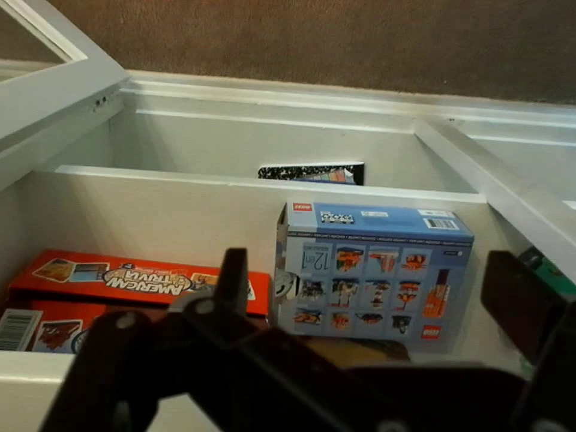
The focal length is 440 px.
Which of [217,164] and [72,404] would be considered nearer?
[72,404]

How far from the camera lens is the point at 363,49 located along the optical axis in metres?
0.79

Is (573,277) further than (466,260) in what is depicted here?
No

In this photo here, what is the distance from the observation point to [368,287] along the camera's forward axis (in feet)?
1.51

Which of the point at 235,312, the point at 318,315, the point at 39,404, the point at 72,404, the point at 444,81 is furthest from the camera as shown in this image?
the point at 444,81

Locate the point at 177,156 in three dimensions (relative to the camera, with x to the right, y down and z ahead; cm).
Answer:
(-19.0, -10.2, 75.5)

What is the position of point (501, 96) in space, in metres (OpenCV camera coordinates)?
(0.395, -0.222, 0.823)

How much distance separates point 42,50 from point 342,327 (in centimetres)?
68.6

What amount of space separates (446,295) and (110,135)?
576mm

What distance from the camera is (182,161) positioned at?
0.76 metres

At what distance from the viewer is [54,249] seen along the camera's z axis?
1.660 ft

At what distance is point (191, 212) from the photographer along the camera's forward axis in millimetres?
489

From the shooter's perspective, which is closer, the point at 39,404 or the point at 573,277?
the point at 39,404

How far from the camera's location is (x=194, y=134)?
739 mm

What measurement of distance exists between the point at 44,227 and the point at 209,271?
0.628ft

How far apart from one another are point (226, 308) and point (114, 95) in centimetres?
66.1

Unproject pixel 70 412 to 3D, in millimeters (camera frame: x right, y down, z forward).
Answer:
(-39, 36, 79)

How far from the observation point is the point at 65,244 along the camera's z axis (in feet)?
1.65

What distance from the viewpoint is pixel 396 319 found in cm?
48.0

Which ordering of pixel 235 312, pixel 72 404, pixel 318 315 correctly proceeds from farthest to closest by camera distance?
pixel 318 315, pixel 235 312, pixel 72 404

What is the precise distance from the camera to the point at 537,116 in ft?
2.55

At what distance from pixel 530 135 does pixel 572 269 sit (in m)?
0.49

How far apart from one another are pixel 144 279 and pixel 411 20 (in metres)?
0.62
